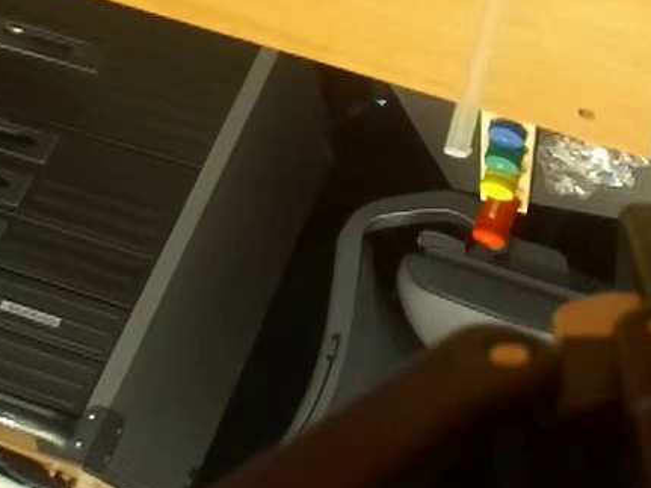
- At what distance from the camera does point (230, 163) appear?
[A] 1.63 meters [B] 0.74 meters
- A
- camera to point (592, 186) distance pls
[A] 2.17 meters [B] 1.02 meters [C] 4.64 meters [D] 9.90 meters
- B
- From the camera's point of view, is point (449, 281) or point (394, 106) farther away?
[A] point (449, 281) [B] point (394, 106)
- B
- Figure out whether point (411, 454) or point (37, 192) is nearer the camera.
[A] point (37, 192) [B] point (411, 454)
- B
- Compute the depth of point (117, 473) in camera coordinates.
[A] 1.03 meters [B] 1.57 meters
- B
